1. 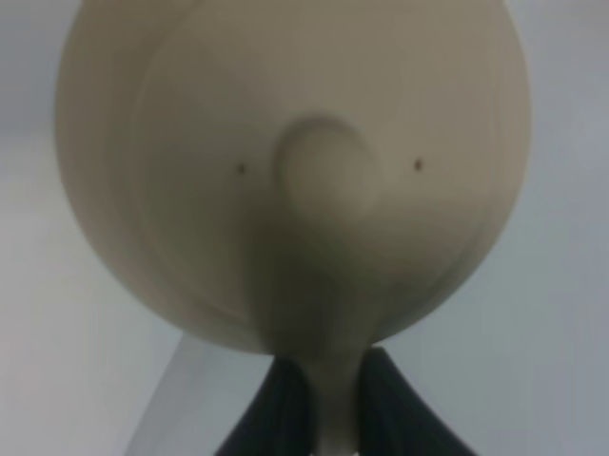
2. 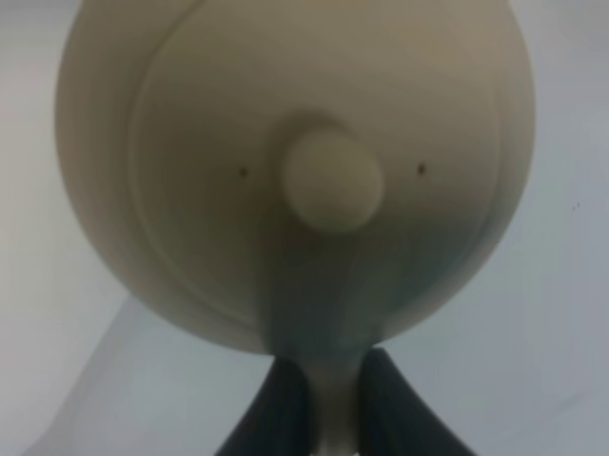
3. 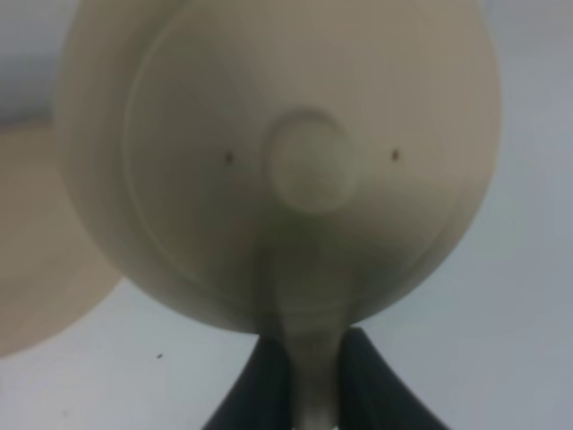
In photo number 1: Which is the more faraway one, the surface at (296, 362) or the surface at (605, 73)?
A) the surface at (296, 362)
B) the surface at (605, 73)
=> B
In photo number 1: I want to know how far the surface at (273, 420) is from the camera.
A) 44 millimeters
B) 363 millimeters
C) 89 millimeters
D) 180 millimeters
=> C
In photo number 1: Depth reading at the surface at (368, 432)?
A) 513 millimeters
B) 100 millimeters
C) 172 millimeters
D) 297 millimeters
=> B
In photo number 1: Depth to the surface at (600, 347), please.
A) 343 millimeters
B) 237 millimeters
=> B
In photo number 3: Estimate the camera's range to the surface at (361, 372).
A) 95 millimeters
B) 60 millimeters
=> A
